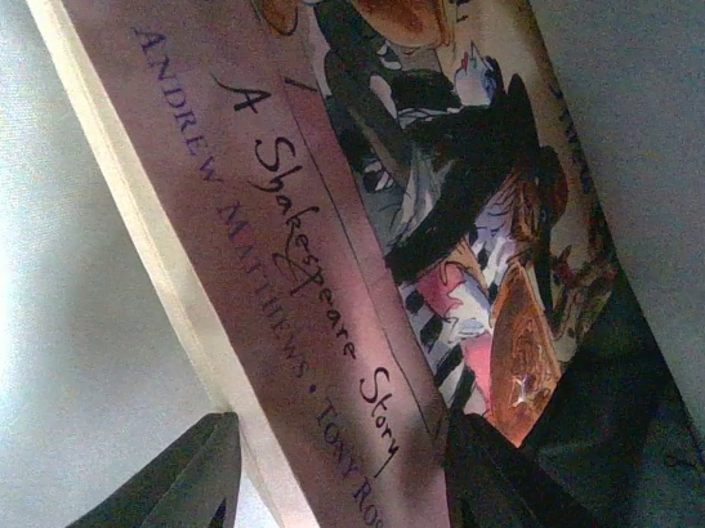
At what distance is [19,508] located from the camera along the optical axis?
0.110 meters

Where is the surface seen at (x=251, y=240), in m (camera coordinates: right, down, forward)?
(-0.017, -0.004, 0.086)

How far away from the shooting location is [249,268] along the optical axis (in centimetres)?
8.5

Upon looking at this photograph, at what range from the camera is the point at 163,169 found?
0.249 ft

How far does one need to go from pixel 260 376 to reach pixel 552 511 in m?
0.047

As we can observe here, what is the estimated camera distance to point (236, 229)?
0.275 ft

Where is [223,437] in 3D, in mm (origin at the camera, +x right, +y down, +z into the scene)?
(-23, 30, 88)

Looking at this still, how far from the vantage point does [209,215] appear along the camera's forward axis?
8.1 cm

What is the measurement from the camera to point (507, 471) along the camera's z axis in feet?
0.232

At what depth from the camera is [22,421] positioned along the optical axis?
0.109 metres

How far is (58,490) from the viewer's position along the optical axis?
0.378ft

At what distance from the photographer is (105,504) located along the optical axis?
6.0cm

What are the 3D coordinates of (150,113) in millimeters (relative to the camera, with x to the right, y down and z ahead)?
(-31, -23, 75)
